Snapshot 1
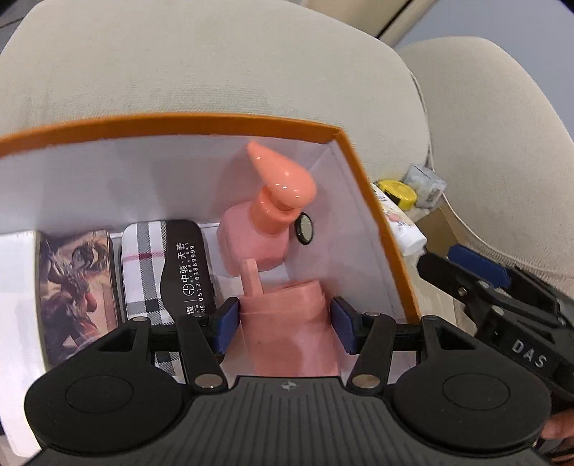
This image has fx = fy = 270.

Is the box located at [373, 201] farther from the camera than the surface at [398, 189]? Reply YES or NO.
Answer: NO
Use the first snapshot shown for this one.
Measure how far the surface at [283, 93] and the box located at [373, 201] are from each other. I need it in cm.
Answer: 16.3
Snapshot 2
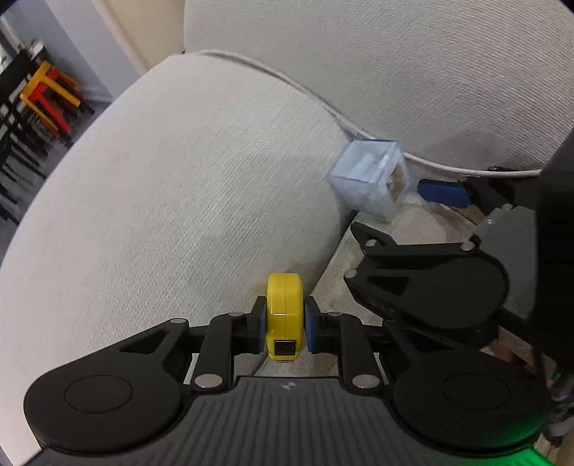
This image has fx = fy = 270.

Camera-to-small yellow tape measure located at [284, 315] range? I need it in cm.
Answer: 12.1
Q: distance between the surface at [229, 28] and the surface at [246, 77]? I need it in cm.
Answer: 6.1
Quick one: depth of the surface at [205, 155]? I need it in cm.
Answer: 16.8
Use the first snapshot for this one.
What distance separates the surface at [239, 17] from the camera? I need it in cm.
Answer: 20.9
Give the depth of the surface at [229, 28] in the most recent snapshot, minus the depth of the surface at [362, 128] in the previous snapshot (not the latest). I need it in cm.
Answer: -10.2
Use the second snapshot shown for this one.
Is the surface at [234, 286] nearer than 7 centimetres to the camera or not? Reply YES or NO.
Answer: NO
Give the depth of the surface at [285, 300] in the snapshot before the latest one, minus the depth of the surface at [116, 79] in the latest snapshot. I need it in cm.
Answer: -86.3
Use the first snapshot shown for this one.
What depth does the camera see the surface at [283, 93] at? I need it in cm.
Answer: 22.7
